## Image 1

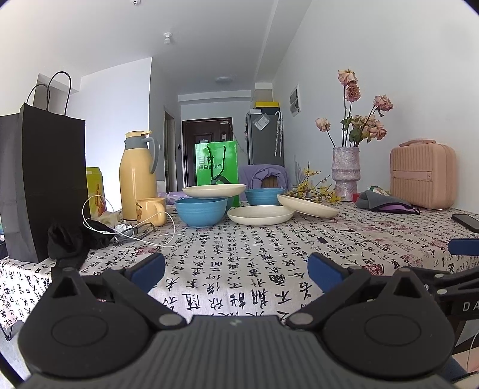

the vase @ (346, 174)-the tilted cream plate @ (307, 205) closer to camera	The tilted cream plate.
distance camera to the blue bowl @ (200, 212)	56.3 cm.
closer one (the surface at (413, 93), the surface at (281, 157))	The surface at (413, 93).
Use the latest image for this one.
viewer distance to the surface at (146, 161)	73.1 cm.
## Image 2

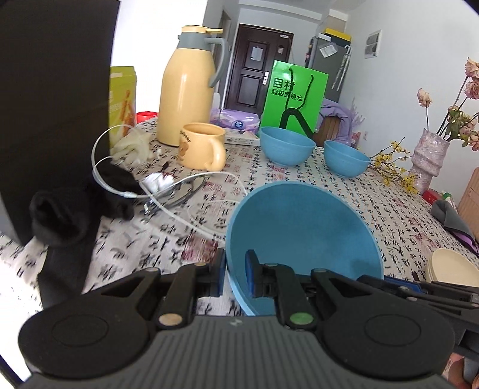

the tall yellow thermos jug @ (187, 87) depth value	47.1 cm.
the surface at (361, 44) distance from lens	200.8 cm.
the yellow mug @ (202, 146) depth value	42.0 cm.
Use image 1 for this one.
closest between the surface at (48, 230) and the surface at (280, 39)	The surface at (48, 230).
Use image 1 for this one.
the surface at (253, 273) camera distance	31.8 cm.
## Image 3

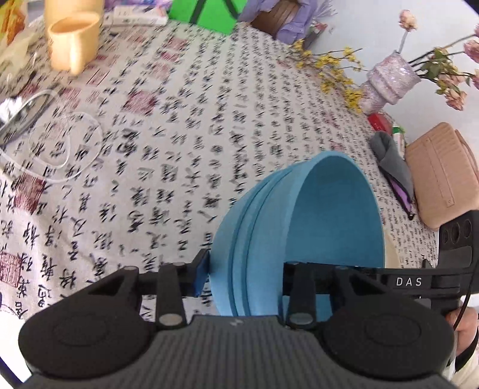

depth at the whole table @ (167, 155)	26.9 cm.
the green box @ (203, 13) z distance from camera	40.9 cm.
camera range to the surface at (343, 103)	56.5 cm.
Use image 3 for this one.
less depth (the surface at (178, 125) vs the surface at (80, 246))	The surface at (80, 246).
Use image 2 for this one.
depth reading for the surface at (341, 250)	21.1 cm.
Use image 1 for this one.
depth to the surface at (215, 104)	504.2 cm.
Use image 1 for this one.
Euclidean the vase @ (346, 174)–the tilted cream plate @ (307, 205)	44.8 cm.
